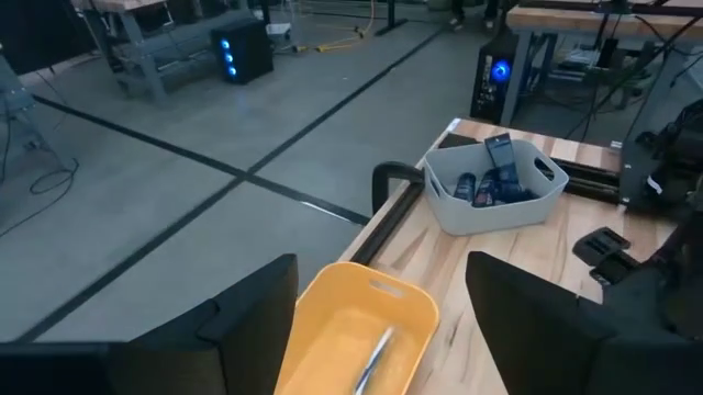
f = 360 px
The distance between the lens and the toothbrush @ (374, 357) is 41 cm.
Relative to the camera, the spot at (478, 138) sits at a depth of 79 cm.
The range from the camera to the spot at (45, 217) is 203 cm.
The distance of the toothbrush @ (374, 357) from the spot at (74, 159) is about 299 cm.
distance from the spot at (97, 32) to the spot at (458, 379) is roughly 395 cm
